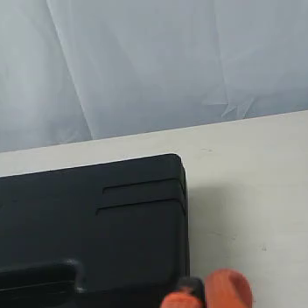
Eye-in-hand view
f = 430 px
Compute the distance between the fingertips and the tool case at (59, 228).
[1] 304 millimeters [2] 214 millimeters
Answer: [1] 304 millimeters
